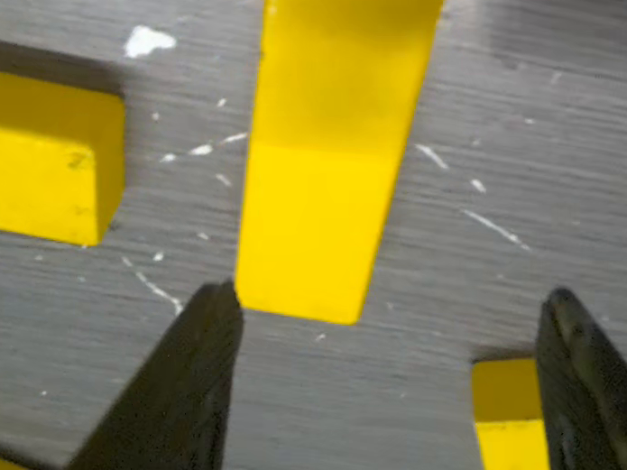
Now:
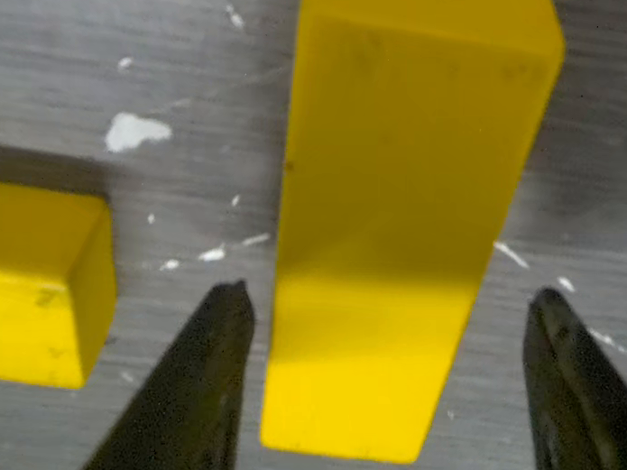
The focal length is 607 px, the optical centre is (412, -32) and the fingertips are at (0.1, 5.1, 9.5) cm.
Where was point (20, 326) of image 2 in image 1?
[54, 185]
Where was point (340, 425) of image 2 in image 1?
[295, 289]
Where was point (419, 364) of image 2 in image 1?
[354, 238]
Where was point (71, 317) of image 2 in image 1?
[94, 179]
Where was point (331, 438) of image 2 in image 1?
[289, 300]
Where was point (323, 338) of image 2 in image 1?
[283, 214]
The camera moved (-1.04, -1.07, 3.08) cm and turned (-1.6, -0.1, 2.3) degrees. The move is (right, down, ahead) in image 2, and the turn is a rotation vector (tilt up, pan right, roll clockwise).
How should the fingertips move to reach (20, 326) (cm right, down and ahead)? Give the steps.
In image 1: (54, 185)
Lens distortion: small
With the camera's turn undone = (54, 185) rotated by (1.6, 0.1, -2.3) degrees = (67, 180)
Parallax in y = 180 - 326 = -146 px
Pixels from centre = 180 - (-32) = 212 px
Depth = (focal length * move down - pixels from centre * move ahead) / parallax = (607 * (-1.07) - 212 * 3.08) / (-146) = (-649.49 - 652.96) / (-146) = -1302.45 / (-146) = 8.9 cm
Right of the camera: about -5.8 cm
Down from the camera: about 4.9 cm
Offset = (right, down, depth) - fingertips = (-5.8, 4.9, 8.9) - (0.1, 5.1, 9.5) = (-5.9, -0.2, -0.6) cm
Between the fingers? no
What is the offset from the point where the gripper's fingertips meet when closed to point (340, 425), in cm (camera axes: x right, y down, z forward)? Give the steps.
In image 1: (295, 289)
Lens distortion: small
With the camera's turn undone = (295, 289) rotated by (1.6, 0.1, -2.3) degrees = (310, 272)
Parallax in y = 272 - 425 = -153 px
Pixels from centre = 272 - (-32) = 304 px
Depth = (focal length * move down - pixels from centre * move ahead) / parallax = (607 * (-1.07) - 304 * 3.08) / (-153) = (-649.49 - 936.32) / (-153) = -1585.81 / (-153) = 10.4 cm
Right of the camera: about -1.2 cm
Down from the camera: about 7.3 cm
Offset = (right, down, depth) - fingertips = (-1.2, 7.3, 10.4) - (0.1, 5.1, 9.5) = (-1.3, 2.2, 0.9) cm
Between the fingers? no
